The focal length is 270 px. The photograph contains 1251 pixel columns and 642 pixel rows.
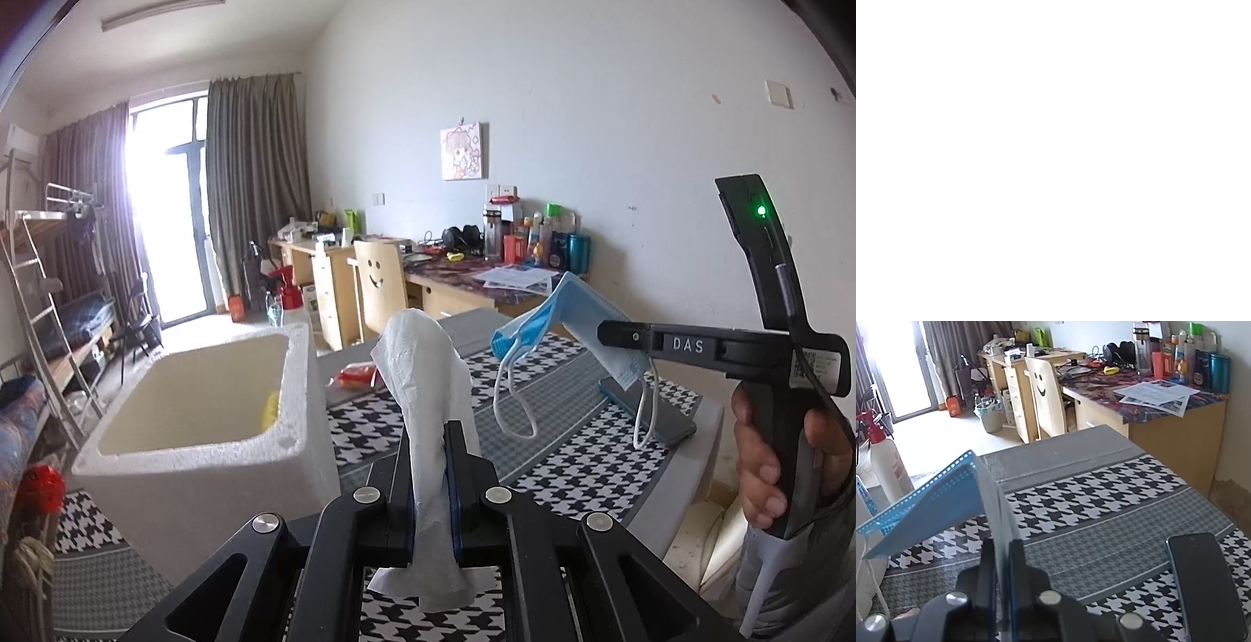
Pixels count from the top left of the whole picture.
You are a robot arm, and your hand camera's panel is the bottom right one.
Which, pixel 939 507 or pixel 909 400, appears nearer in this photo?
pixel 939 507

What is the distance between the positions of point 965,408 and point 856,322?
2069 millimetres

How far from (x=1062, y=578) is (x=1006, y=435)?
231.8cm

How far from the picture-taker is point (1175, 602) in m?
0.252

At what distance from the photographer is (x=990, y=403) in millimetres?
2524

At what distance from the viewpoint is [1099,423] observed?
85.5cm

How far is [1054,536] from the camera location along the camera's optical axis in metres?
0.356

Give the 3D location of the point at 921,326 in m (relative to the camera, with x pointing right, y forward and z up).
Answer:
(-1.733, 2.885, 2.182)

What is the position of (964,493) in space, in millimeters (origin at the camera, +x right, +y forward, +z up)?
(-47, 136, -6)

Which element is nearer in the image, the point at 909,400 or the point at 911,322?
the point at 911,322

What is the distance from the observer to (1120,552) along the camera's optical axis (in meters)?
0.323

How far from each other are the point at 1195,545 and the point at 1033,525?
8.95 inches

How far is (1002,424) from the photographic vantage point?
2.631 m

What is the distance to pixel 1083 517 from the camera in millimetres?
382

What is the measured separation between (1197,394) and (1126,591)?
0.800 m

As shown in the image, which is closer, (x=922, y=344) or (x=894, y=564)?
(x=894, y=564)

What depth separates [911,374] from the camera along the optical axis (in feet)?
10.412

